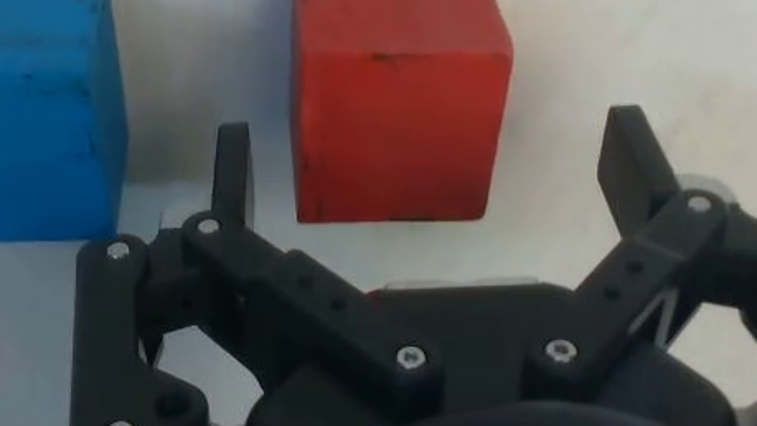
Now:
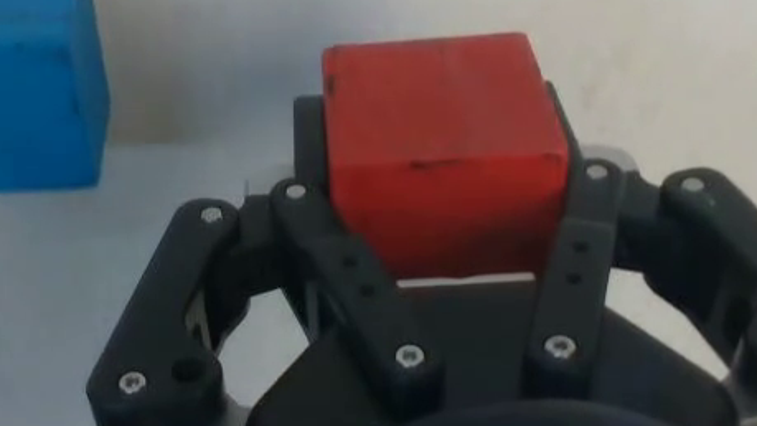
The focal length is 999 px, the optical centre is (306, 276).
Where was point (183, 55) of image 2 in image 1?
[215, 84]
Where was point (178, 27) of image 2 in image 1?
[211, 52]
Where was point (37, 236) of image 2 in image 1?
[41, 280]
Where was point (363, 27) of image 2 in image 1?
hidden
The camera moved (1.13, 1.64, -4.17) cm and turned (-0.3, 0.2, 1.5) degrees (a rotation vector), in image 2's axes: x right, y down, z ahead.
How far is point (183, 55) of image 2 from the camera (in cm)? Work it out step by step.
In image 1: (215, 84)
Lens distortion: small
With the camera's turn undone = (215, 84) rotated by (0.3, -0.2, -1.5) degrees = (206, 81)
Parallax in y = 81 − 55 = 26 px
Pixels from centre = 81 − 276 = -195 px
Depth = (focal length × move down − pixels from centre × move ahead) ÷ parallax = (999 × 1.64 − (-195) × (-4.17)) ÷ 26 = (1638.36 − 813.15) ÷ 26 = 825.21 ÷ 26 = 31.7 cm
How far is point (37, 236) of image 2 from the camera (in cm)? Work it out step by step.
In image 1: (41, 280)
Lens distortion: small
With the camera's turn undone = (41, 280) rotated by (0.3, -0.2, -1.5) degrees = (37, 282)
Parallax in y = 282 − 236 = 46 px
Pixels from centre = 282 − 276 = 6 px
Depth = (focal length × move down − pixels from centre × move ahead) ÷ parallax = (999 × 1.64 − 6 × (-4.17)) ÷ 46 = (1638.36 − (-25.02)) ÷ 46 = 1663.38 ÷ 46 = 36.2 cm
